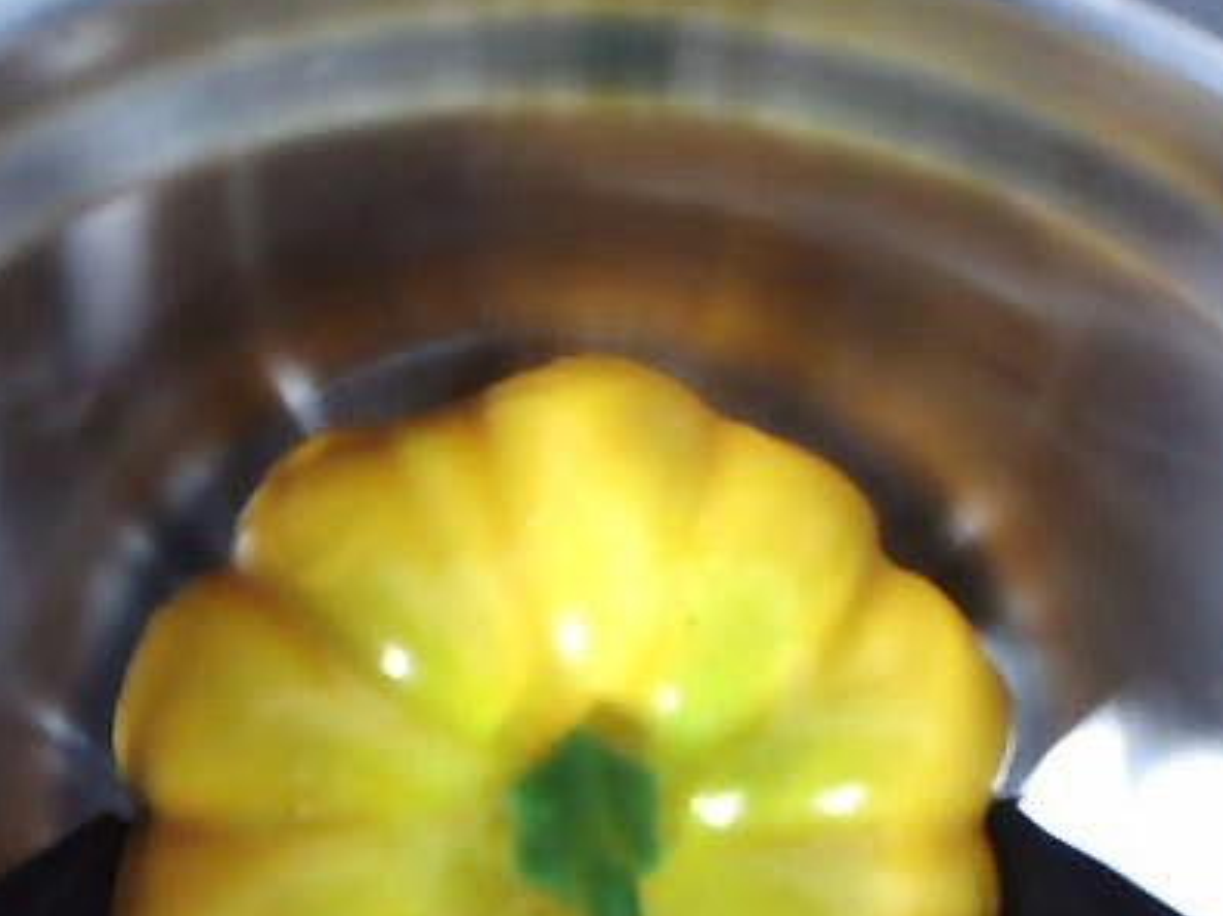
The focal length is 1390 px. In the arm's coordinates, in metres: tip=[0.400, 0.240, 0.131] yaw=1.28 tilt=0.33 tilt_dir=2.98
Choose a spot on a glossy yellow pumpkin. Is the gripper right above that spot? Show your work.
Glossy yellow pumpkin: pixel (565, 799)
Going straight down, the gripper lands at: (562, 856)
Offset right in the picture ≈ 0.001 m
Offset up in the picture ≈ 0.012 m
Picture right, in the arm's axes = (cos(yaw), sin(yaw)) = (cos(1.28), sin(1.28)) = (0.287, 0.958)
Picture up, in the arm's axes = (-sin(yaw), cos(yaw)) = (-0.958, 0.287)
Move = offset right × picture right + offset up × picture up = 0.001 × (0.287, 0.958) + 0.012 × (-0.958, 0.287) = (-0.011, 0.004) m
Goal = tip + move = (0.400, 0.240) + (-0.011, 0.004) = (0.389, 0.244) m
Distance to move = √((-0.011)² + 0.004²) = 0.012 m
Lined up (within 0.02 m)? 0.012 < 0.02, so yes
